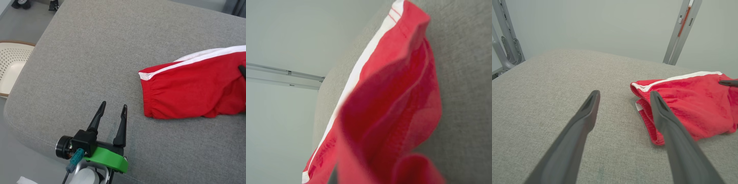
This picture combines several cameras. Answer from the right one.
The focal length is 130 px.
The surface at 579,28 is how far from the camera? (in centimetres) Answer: 72.7
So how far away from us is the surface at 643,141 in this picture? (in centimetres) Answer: 20.0
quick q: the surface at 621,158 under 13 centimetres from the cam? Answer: no
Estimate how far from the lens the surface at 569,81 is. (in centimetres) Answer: 30.3
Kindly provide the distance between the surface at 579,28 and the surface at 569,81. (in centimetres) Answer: 55.6
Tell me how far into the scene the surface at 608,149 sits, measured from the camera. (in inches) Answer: 7.5
